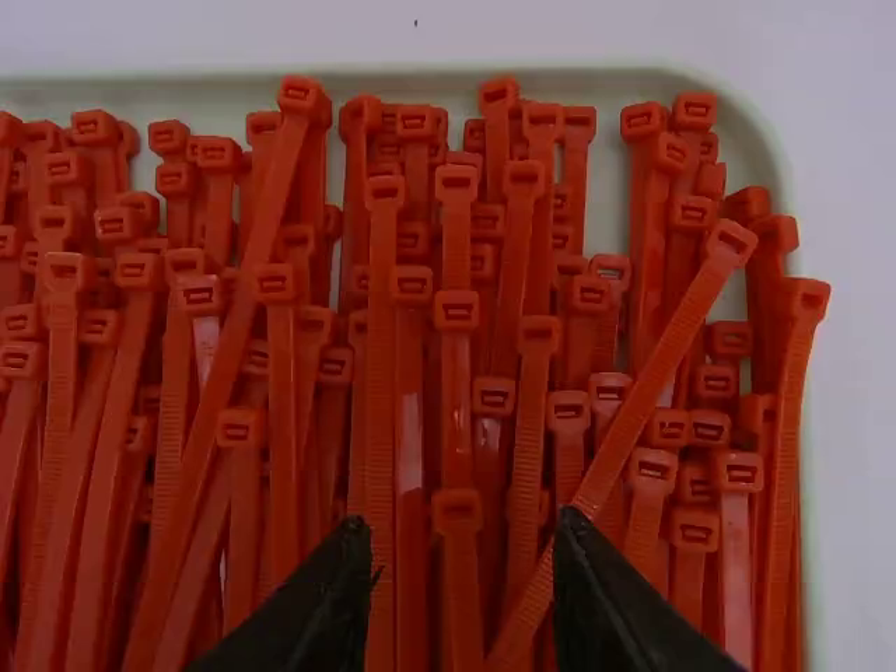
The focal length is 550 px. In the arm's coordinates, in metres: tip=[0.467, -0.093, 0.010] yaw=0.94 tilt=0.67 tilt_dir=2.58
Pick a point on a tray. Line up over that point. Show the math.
Tray: at (672, 86)
Where the gripper would land: (466, 530)
Gap right in the image ≈ 0.051 m
Gap up in the image ≈ 0.102 m
Image right, in the arm's axes = (cos(yaw), sin(yaw)) = (cos(0.94), sin(0.94)) = (0.590, 0.808)
Image up, in the arm's axes = (-sin(yaw), cos(yaw)) = (-0.808, 0.590)
Move = gap right · image right + gap up · image up = 0.051 · (0.590, 0.808) + 0.102 · (-0.808, 0.590) = (-0.052, 0.101) m
New position = tip + move = (0.467, -0.093) + (-0.052, 0.101) = (0.415, 0.008) m
Length of the move = √((-0.052)² + 0.101²) = 0.114 m
Lined up before the move (within 0.02 m)? 0.114 ≥ 0.02, so no
